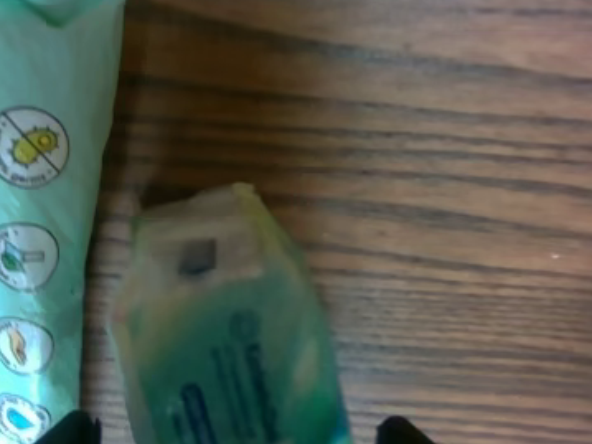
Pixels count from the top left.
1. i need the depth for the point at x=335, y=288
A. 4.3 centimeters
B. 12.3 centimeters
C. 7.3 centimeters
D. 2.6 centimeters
B
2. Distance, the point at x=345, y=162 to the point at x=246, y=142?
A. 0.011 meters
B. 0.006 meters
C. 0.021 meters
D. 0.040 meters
C
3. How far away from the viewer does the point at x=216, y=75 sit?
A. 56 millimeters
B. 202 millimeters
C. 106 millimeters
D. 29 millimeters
C
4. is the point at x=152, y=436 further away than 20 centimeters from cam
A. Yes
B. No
B
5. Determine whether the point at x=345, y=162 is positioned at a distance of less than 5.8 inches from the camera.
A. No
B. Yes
B
